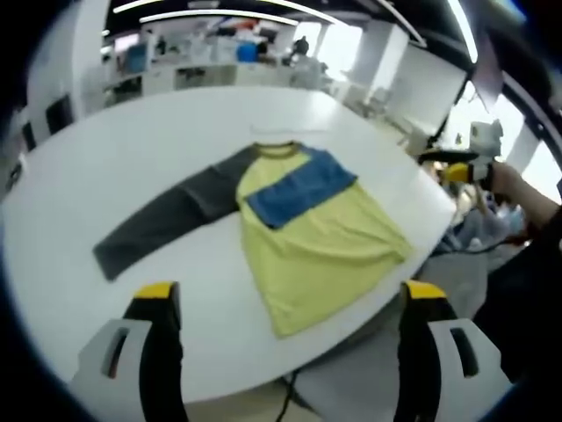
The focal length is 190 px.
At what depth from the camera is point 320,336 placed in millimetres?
227

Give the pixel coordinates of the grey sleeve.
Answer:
[167, 220]

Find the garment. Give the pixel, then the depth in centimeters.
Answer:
(299,224), 35.4 centimeters

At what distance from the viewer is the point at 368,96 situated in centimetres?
334.5

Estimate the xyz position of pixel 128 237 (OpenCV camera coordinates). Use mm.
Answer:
(-287, 57, 241)

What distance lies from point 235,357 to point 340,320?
6.65 inches

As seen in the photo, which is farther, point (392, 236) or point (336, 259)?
point (392, 236)

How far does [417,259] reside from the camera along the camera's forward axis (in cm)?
36.1

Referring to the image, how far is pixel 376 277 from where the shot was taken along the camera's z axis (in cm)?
31.3

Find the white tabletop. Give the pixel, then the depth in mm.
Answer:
(132, 149), 383 mm

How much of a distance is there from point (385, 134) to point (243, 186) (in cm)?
386.7

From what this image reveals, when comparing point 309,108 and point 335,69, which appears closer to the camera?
point 309,108

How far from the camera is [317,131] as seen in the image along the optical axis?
665mm

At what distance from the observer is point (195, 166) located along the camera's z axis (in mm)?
396

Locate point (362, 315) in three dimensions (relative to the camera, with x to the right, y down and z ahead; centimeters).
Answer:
(12.6, 18.5, 26.0)

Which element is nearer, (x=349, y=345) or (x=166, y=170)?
(x=349, y=345)

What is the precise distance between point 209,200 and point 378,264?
1.180ft

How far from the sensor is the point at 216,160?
1.402ft

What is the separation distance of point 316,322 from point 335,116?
904 millimetres

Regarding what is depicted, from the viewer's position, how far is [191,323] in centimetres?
19.8
